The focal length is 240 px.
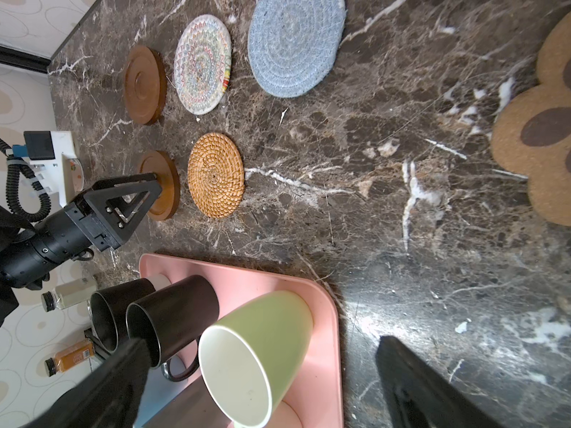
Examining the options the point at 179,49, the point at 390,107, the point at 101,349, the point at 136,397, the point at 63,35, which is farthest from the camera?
the point at 101,349

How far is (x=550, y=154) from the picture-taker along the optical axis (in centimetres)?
16.6

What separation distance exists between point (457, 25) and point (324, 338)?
27.8 cm

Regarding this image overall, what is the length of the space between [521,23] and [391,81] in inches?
2.95

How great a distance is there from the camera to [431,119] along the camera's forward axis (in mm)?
197

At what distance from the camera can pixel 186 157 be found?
1.140 ft

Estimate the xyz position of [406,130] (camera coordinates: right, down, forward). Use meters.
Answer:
(0.096, -0.064, 0.206)

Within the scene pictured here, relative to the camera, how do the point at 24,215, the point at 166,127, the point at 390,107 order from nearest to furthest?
the point at 390,107 < the point at 24,215 < the point at 166,127

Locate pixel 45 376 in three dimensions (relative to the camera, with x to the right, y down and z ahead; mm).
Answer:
(-675, 429, 619)

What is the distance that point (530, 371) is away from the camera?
192 millimetres

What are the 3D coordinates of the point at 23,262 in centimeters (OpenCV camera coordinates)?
(-31.1, 5.3, 25.8)

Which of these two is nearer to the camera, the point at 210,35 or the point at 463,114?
the point at 463,114

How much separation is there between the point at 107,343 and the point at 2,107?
25.91 inches

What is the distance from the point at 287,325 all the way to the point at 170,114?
1.061 ft

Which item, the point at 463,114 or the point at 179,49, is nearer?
the point at 463,114

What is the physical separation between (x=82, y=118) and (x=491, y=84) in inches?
27.31

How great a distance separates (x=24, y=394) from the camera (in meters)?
0.584

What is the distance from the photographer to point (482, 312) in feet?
0.658

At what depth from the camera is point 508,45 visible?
0.565ft

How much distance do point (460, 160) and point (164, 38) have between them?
39.2 cm

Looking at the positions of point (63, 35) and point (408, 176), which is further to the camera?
point (63, 35)

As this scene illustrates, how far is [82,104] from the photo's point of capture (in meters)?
0.496

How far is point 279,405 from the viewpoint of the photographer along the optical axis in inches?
11.99
